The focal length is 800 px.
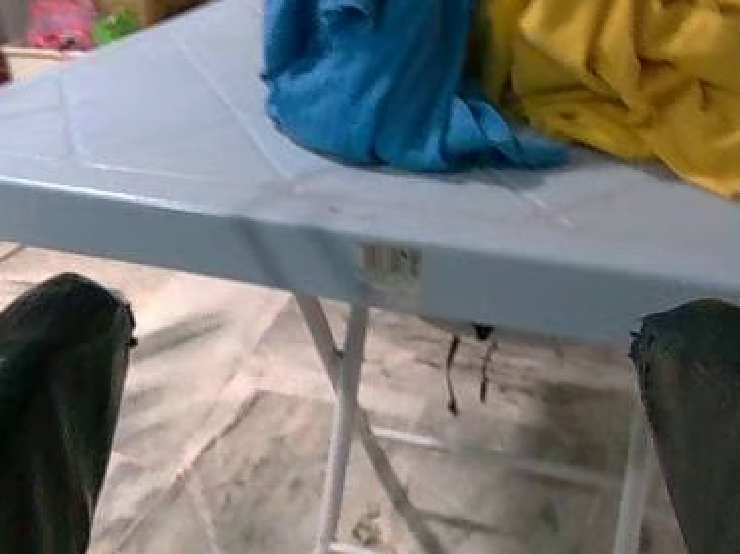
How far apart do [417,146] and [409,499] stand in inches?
34.59

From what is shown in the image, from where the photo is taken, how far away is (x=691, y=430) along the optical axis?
0.304ft

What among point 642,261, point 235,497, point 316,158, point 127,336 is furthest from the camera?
point 235,497

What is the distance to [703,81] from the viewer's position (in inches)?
16.64

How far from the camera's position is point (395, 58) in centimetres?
42.5

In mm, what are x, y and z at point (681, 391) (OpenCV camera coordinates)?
(36, 13, 95)

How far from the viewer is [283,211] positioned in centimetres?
38.9

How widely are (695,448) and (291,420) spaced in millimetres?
1301

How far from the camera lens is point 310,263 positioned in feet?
1.24

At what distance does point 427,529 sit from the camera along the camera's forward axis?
115.2cm

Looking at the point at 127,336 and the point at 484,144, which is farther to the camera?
the point at 484,144

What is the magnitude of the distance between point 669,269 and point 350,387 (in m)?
0.60

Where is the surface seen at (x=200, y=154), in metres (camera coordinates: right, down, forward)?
(-0.099, -0.071, 0.461)

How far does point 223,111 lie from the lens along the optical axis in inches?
20.97

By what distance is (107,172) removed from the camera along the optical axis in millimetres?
436

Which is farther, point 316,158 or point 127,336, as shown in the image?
point 316,158

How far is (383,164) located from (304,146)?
52 mm

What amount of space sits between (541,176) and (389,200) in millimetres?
84

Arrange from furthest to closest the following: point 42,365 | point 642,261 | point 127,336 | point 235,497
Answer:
point 235,497 → point 642,261 → point 127,336 → point 42,365

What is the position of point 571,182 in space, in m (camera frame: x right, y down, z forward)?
(0.101, -0.048, 0.417)

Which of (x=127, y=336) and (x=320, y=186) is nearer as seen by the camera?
(x=127, y=336)

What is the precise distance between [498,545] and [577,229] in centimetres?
85.7

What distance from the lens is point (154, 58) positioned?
0.68 metres
